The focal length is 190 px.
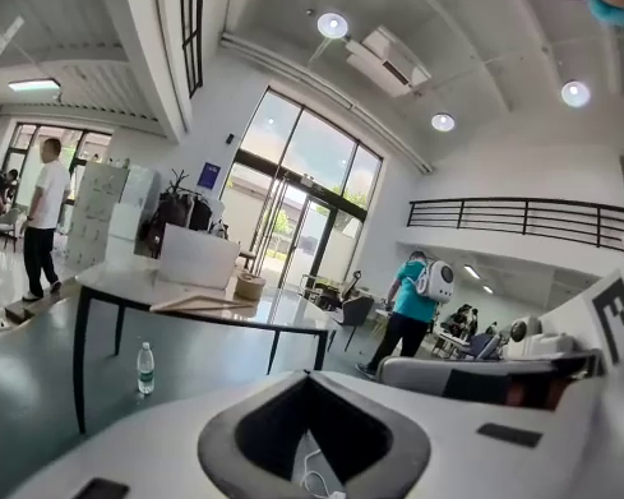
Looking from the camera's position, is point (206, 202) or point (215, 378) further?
point (206, 202)

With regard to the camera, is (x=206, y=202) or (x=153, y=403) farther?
(x=206, y=202)

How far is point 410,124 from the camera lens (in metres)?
5.110

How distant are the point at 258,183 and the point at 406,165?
4445mm

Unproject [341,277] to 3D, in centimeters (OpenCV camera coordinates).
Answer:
(80.1, 75.2, 516.6)

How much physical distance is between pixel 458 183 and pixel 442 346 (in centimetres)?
418.8

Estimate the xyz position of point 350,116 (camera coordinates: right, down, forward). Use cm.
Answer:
(99.0, -341.7, 452.4)

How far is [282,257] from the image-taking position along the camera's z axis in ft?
14.445

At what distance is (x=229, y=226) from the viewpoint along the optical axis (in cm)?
383.0

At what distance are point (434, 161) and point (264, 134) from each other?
4.924 metres

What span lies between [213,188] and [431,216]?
5.421 meters

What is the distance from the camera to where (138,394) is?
658 mm

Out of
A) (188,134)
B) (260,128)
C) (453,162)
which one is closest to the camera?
(188,134)

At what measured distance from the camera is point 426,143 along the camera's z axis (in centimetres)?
553.3

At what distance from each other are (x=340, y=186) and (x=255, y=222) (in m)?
2.331

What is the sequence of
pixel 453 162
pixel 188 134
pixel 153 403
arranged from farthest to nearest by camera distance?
pixel 453 162
pixel 188 134
pixel 153 403

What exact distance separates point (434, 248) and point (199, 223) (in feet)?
18.448

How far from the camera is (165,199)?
2.414 metres

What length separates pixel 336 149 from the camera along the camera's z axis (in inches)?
188.97

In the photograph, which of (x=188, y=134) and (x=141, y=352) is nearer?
(x=141, y=352)

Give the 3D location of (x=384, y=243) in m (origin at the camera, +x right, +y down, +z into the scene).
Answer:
(2.056, -0.209, 5.338)

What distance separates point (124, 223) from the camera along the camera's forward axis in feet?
7.544

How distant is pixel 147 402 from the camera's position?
64.6 cm
